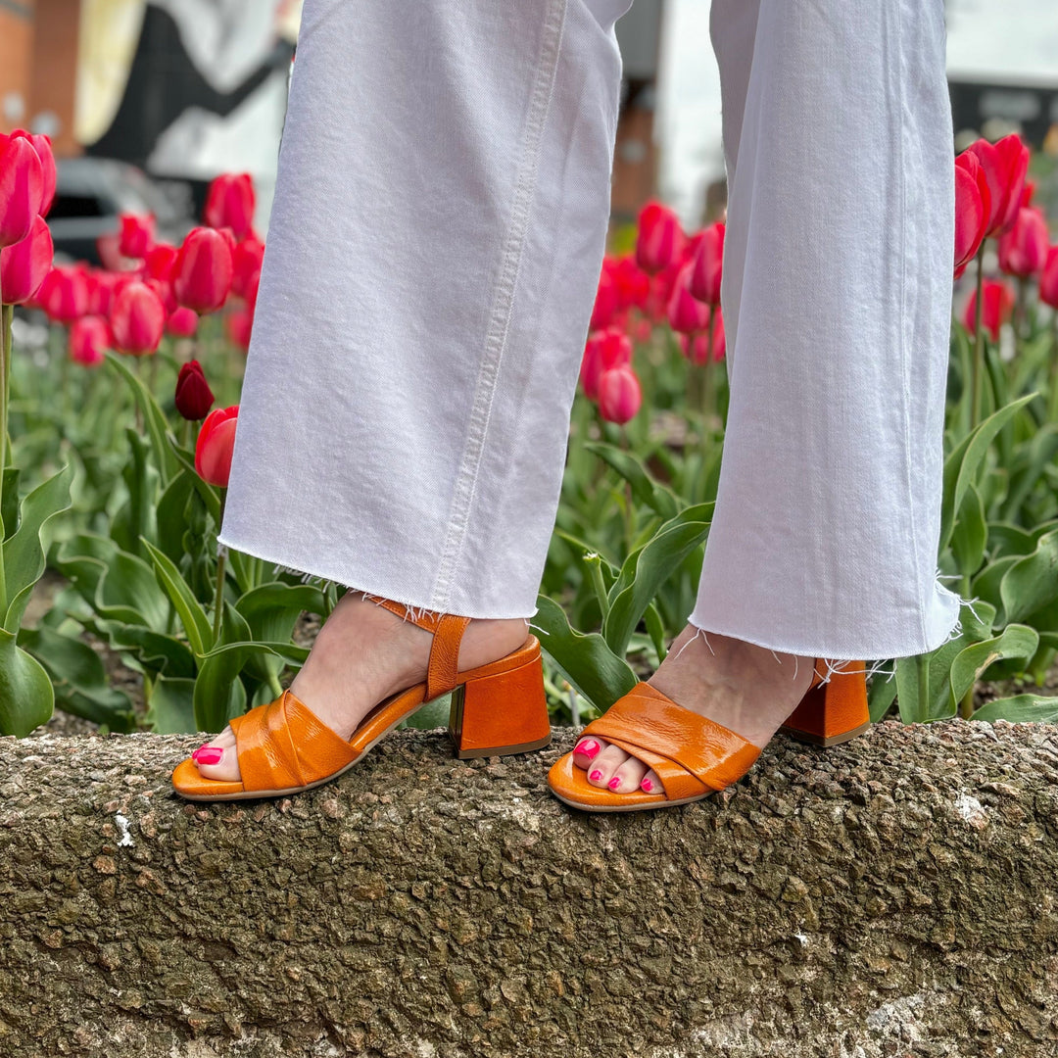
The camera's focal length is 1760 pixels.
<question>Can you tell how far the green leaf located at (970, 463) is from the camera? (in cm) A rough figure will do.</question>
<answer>130 cm</answer>
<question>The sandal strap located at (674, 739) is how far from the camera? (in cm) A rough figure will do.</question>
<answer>107 cm</answer>
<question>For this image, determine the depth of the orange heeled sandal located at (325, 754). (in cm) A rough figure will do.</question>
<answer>107 cm</answer>
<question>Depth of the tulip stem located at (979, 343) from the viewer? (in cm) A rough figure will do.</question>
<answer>146 cm</answer>
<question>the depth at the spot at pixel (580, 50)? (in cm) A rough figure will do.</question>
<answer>105 cm</answer>
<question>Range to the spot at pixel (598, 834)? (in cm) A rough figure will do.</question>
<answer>107 cm</answer>
